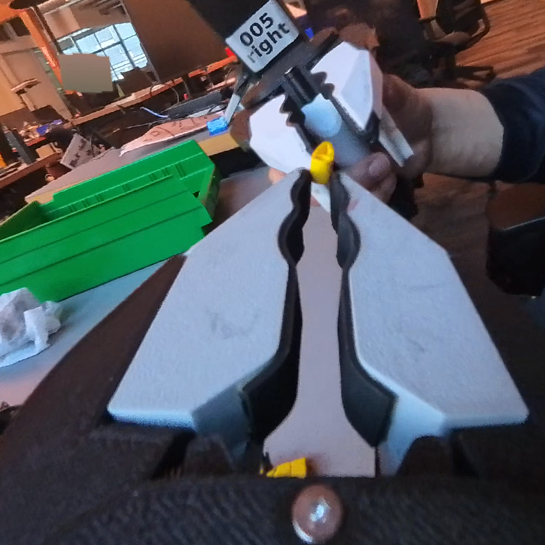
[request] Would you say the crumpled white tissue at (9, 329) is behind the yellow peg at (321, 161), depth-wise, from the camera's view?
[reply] yep
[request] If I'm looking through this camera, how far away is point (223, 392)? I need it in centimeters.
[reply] Relative to the camera, point (223, 392) sits at a depth of 7.1 cm.
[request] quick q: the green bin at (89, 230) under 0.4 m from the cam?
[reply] nope
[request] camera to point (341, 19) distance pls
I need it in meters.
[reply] Point (341, 19) has a depth from the camera of 1.681 m.
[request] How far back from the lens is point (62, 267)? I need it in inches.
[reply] From where the picture was taken, point (62, 267) is about 22.5 in away.
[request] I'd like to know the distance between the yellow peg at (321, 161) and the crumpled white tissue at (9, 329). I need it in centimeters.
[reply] As the crow flies, the yellow peg at (321, 161) to the crumpled white tissue at (9, 329) is 47.2 cm.
